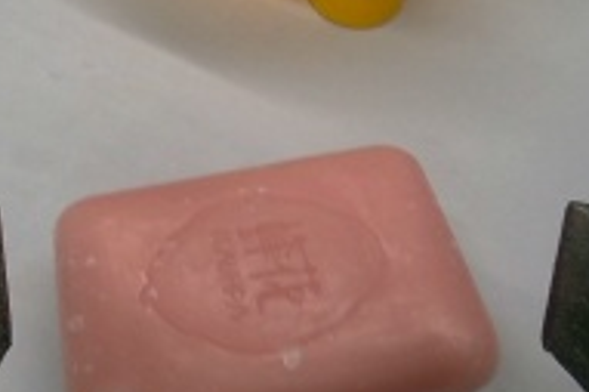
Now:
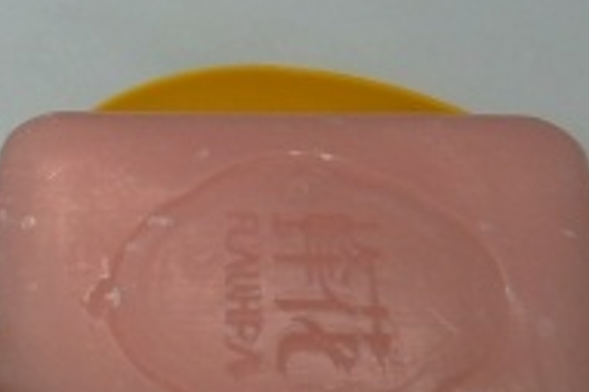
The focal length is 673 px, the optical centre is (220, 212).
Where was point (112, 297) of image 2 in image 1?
moved
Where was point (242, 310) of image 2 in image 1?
moved
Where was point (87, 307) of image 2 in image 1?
moved
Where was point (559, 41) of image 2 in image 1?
out of view
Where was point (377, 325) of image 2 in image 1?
moved
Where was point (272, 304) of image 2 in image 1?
moved
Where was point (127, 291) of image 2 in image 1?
moved
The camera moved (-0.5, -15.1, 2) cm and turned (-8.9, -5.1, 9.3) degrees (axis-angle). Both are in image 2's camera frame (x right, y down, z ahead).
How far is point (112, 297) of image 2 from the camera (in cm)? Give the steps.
Match in image 1: it moved, so can't triangulate
Estimated depth ≈ 7.5 cm
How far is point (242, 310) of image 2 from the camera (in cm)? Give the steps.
Match in image 1: it moved, so can't triangulate
Estimated depth ≈ 7.4 cm
